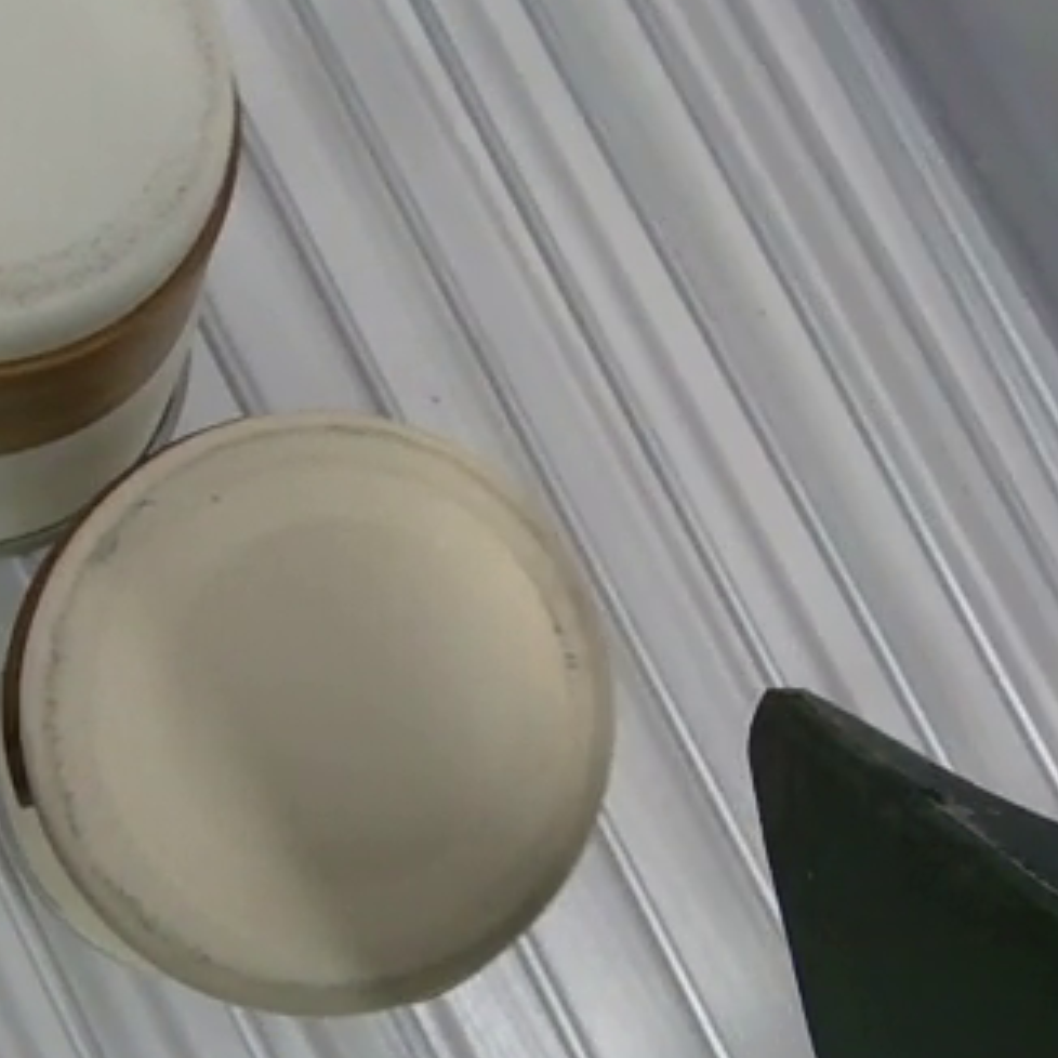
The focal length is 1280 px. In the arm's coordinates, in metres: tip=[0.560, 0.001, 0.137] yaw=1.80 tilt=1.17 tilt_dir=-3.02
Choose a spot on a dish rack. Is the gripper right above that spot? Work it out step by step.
Dish rack: pixel (608, 206)
Spot straight below the gripper: (370, 715)
Gap right in the picture ~ 0.082 m
Gap up in the picture ~ 0.142 m
Picture right, in the arm's axes = (cos(yaw), sin(yaw)) = (cos(1.80), sin(1.80)) = (-0.227, 0.974)
Picture up, in the arm's axes = (-sin(yaw), cos(yaw)) = (-0.974, -0.227)
Move = gap right * picture right + gap up * picture up = 0.082 * (-0.227, 0.974) + 0.142 * (-0.974, -0.227) = (-0.157, 0.048) m
Target = tip + move = (0.560, 0.001) + (-0.157, 0.048) = (0.403, 0.049) m
Length of the move = sqrt((-0.157)**2 + 0.048**2) = 0.164 m
Lined up (within 0.02 m)? 0.164 >= 0.02, so no
